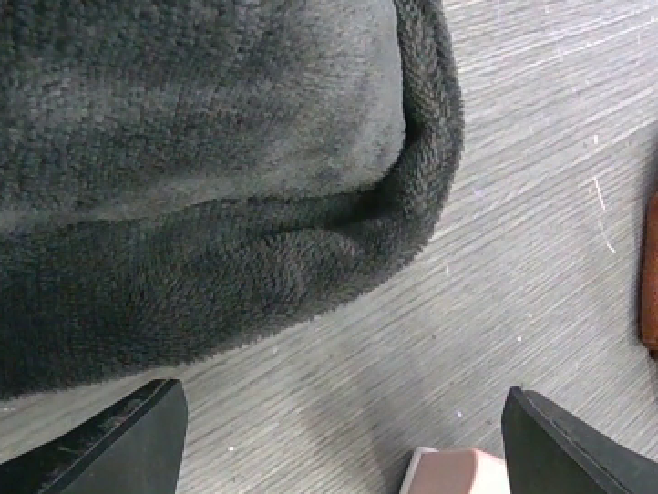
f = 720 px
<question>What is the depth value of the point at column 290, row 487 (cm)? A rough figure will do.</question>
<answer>Approximately 22 cm.</answer>
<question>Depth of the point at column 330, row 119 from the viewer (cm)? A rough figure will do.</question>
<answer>Around 13 cm.</answer>
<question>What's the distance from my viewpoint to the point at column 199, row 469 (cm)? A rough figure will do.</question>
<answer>Around 20 cm.</answer>
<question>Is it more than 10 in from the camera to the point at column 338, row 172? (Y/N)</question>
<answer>N</answer>
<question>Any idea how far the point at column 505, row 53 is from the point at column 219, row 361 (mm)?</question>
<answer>The distance is about 172 mm.</answer>
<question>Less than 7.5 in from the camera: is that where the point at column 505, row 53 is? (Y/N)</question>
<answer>N</answer>
